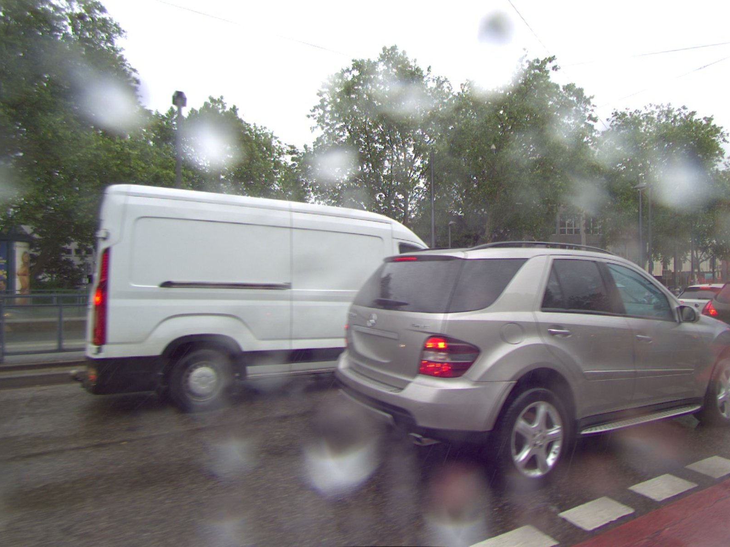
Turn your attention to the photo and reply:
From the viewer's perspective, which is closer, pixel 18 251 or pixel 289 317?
pixel 289 317

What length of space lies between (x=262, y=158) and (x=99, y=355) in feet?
8.68

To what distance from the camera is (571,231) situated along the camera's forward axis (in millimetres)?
62018

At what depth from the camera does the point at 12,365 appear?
705 centimetres

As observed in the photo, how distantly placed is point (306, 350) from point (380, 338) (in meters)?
2.39

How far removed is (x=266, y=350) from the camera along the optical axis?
18.0 feet

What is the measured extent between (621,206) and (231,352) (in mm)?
51430

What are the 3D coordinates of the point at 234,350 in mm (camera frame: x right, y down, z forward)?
(-1490, 852, 5275)

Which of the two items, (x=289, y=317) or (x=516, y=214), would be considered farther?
(x=516, y=214)

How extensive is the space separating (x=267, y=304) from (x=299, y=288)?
44cm

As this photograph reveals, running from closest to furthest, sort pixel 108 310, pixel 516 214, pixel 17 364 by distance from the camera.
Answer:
1. pixel 108 310
2. pixel 17 364
3. pixel 516 214

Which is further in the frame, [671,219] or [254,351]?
[671,219]

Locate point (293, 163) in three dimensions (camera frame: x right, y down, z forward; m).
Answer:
(-0.87, -1.30, 5.59)

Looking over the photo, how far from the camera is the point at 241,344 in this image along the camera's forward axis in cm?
535

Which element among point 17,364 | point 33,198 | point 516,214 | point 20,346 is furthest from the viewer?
point 516,214

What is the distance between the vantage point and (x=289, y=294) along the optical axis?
18.5 ft

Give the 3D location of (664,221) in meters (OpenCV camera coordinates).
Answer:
(32.00, -5.35, 46.02)

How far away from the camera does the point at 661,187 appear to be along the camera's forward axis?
4621 centimetres

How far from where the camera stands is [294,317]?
222 inches

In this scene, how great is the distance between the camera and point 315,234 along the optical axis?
5849mm

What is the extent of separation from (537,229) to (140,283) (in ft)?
157

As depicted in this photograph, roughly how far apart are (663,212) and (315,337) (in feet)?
202

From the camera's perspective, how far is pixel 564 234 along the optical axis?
203 ft
